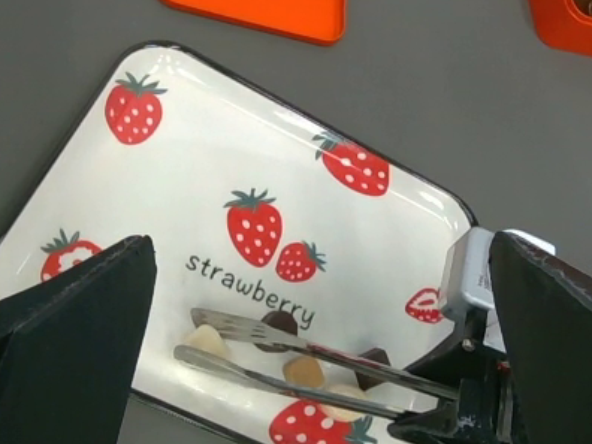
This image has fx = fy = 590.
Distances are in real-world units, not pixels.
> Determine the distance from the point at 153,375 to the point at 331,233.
About 180 millimetres
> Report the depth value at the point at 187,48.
About 491 millimetres
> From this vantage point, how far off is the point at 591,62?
About 696 millimetres
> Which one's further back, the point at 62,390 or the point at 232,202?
The point at 232,202
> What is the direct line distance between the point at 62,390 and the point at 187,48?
About 431 millimetres
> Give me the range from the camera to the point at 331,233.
About 496 millimetres
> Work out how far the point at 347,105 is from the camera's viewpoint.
About 546 millimetres
